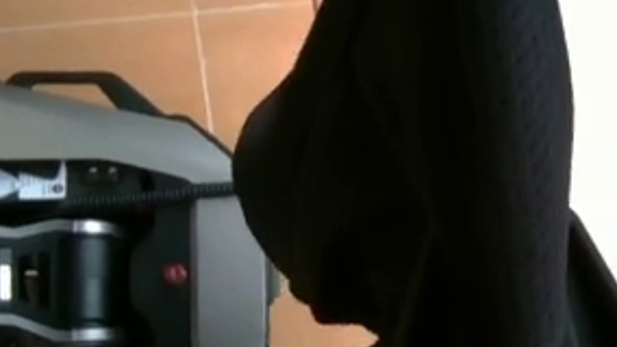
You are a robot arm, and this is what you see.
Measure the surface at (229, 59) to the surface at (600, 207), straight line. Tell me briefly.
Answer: Somewhere around 0.72 metres.
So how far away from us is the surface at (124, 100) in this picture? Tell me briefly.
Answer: Its depth is about 1.13 metres.
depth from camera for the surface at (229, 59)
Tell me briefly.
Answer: About 1.34 metres.
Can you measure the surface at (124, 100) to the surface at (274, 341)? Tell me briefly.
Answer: It comes to 0.46 metres.
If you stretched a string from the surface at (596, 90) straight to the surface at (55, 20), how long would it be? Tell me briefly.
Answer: Close to 0.97 metres.
